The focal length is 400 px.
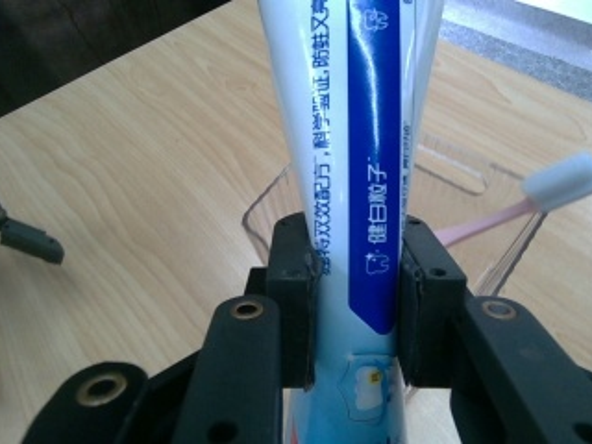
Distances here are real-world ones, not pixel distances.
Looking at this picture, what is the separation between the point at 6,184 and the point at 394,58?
0.422 metres

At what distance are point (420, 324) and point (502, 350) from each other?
0.71 inches

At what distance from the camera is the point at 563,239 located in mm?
279

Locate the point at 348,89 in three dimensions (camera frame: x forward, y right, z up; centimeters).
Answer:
(7.4, 1.0, 2.5)

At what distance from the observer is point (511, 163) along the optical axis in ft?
1.063

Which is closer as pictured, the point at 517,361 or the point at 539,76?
the point at 517,361

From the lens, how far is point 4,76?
1.110 metres

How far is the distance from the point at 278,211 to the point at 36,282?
0.225 meters

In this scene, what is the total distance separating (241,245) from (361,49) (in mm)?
248

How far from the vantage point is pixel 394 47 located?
0.073 metres

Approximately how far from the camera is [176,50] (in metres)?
0.479

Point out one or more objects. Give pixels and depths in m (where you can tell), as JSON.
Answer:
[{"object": "clear cup", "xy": [278, 198]}, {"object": "blue-and-white toothpaste tube", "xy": [356, 139], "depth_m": 0.076}]

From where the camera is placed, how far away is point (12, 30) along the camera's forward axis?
3.468 feet

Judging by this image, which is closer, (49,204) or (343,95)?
(343,95)

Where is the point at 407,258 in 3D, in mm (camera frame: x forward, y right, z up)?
(83, 23, -8)

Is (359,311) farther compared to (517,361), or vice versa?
(359,311)

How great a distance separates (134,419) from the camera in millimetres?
54

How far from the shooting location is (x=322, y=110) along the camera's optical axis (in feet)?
0.251
